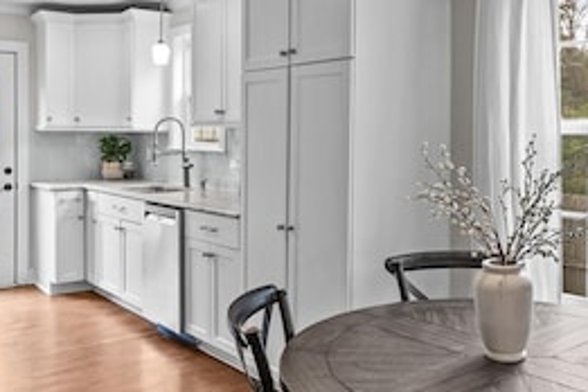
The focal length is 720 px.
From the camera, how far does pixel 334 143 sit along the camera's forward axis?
325 centimetres

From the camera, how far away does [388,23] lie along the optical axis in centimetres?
321

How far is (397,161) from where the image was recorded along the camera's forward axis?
3.31 meters

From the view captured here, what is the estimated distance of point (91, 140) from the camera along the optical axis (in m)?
6.85

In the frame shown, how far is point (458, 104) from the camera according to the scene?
3438mm

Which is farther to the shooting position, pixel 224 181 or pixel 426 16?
pixel 224 181

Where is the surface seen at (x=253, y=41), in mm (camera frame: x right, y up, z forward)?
(-209, 822, 3755)

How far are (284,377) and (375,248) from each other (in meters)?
1.54

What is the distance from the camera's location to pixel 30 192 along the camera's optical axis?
655 cm

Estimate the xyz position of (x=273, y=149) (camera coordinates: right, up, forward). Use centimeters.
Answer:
(-10, 24, 364)

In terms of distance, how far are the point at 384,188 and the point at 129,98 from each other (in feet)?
11.9

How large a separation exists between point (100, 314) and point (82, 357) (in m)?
1.05

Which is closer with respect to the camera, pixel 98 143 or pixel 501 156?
pixel 501 156

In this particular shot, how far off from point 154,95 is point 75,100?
70cm

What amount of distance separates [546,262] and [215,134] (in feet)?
10.5

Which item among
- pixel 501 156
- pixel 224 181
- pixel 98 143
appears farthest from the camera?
pixel 98 143

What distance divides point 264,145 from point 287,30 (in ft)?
1.99

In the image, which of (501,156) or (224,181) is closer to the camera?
(501,156)

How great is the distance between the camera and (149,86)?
20.3 ft

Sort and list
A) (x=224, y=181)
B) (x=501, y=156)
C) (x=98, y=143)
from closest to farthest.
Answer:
(x=501, y=156) → (x=224, y=181) → (x=98, y=143)

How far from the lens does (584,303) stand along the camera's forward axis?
3.07 m

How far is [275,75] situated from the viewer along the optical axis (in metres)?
3.60

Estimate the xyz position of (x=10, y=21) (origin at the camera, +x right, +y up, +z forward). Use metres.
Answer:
(-2.47, 1.54, 6.34)
